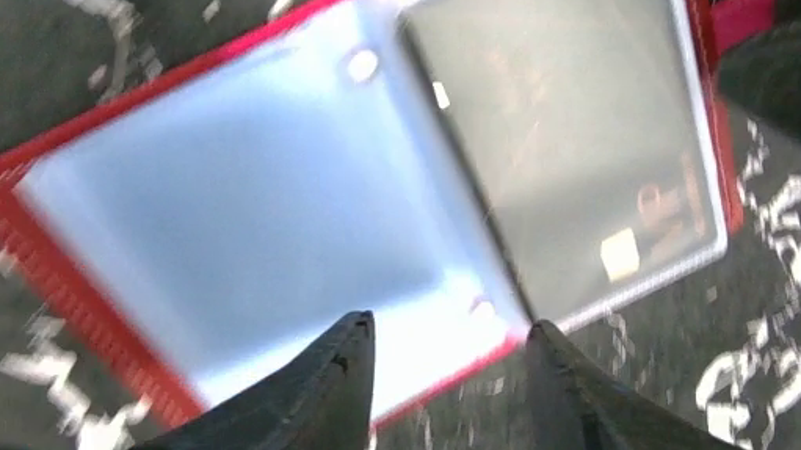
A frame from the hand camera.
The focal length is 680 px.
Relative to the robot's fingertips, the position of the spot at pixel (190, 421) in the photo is lower.
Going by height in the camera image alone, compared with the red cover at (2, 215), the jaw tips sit lower.
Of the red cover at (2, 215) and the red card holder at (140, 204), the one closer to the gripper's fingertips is the red card holder.
